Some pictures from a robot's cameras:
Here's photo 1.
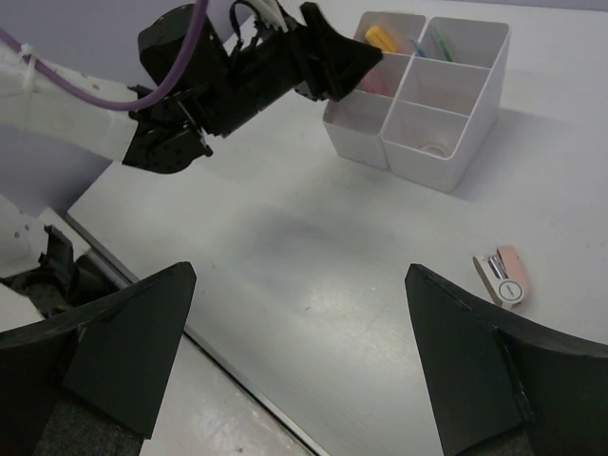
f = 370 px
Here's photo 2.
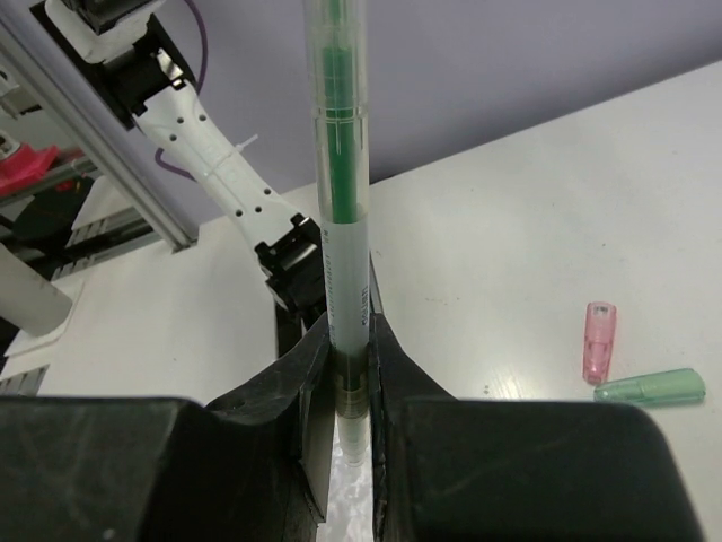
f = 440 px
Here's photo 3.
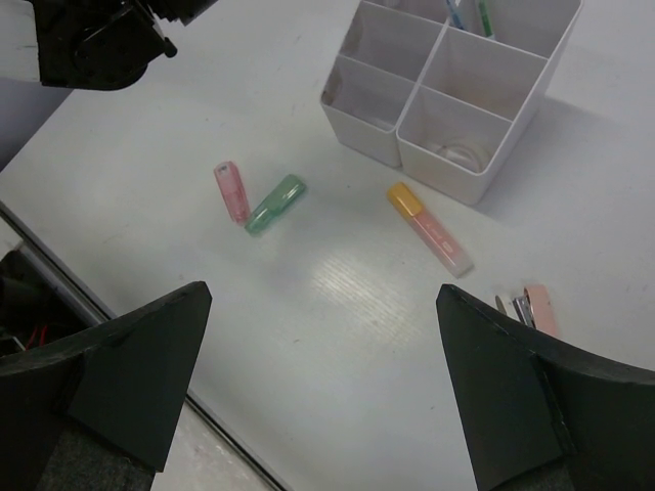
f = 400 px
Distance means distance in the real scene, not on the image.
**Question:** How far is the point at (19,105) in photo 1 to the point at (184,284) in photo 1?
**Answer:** Approx. 27.4 cm

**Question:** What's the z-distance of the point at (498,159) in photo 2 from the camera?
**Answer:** Approx. 65.7 cm

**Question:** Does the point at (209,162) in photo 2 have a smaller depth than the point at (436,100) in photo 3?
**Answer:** No

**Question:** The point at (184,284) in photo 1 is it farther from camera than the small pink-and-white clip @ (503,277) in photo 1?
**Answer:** No

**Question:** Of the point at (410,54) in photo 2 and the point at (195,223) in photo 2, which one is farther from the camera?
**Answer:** The point at (195,223) in photo 2

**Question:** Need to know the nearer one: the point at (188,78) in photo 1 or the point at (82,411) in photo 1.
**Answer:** The point at (82,411) in photo 1

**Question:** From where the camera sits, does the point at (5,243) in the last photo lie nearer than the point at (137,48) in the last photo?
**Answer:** No

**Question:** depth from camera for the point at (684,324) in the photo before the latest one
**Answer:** Approx. 41.6 cm

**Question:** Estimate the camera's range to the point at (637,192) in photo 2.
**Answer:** Approx. 53.6 cm

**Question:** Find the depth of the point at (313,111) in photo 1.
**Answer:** Approx. 62.6 cm

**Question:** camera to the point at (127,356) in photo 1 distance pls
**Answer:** Approx. 9.8 cm

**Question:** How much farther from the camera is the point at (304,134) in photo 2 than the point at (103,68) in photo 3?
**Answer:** 42.4 cm

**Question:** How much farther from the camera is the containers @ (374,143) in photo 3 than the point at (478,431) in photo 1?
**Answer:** 34.1 cm

